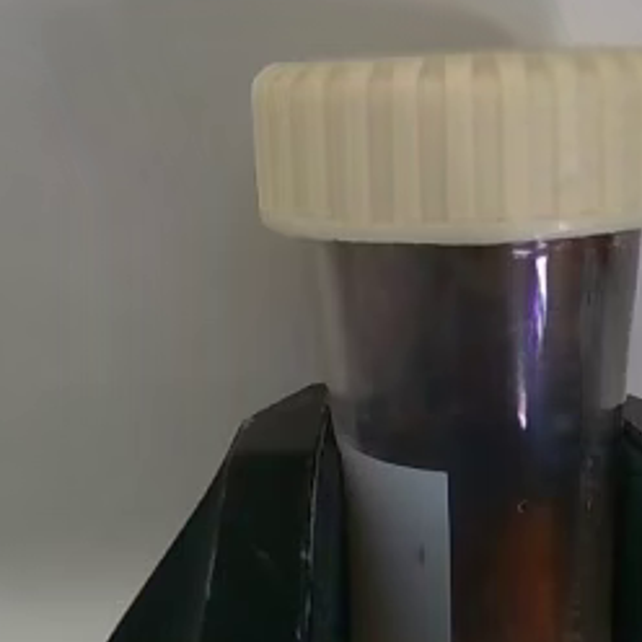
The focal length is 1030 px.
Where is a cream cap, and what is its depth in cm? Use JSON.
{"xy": [475, 146], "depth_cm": 6.8}
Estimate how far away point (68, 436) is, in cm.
10.6
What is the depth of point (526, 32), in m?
0.099
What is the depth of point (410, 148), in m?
0.068
